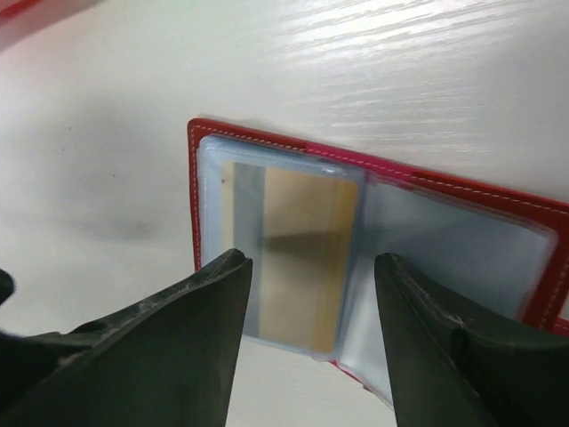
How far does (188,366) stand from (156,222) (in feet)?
0.476

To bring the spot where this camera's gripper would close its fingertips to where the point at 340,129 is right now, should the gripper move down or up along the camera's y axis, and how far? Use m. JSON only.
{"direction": "up", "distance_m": 0.049}

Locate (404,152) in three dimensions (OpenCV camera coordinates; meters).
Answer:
(0.043, -0.022, 0.134)

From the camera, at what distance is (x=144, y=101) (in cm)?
18.9

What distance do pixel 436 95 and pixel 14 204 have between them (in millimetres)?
295

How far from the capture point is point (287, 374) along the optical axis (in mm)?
209

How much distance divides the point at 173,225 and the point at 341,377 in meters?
0.117

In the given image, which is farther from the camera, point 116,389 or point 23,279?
point 23,279

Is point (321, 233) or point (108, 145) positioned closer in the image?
point (321, 233)

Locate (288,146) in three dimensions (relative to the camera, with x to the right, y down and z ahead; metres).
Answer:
(0.002, -0.027, 0.156)

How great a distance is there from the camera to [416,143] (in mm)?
130

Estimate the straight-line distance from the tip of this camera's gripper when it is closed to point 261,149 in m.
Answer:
0.049

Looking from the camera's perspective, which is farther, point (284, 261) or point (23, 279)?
point (23, 279)

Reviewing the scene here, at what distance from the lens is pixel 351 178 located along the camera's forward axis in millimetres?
144

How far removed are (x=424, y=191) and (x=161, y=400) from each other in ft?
0.346

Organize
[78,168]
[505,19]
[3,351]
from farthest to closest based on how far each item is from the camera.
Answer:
[78,168] > [505,19] > [3,351]

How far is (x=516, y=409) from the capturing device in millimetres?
50

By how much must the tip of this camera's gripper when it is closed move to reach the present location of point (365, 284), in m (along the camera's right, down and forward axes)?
(0.024, 0.012, 0.012)

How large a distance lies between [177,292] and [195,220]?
10.3 centimetres

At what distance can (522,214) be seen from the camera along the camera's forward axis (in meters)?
0.120

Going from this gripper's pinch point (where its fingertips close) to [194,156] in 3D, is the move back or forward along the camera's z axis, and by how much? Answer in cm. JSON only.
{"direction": "forward", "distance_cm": 3.5}

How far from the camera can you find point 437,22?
0.374ft

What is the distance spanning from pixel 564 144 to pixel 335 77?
0.078 metres

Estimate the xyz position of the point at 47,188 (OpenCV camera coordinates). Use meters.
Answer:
(-0.152, -0.016, 0.259)

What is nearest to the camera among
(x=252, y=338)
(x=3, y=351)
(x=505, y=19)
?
(x=3, y=351)

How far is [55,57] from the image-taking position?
8.24 inches

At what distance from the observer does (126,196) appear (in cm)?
22.1
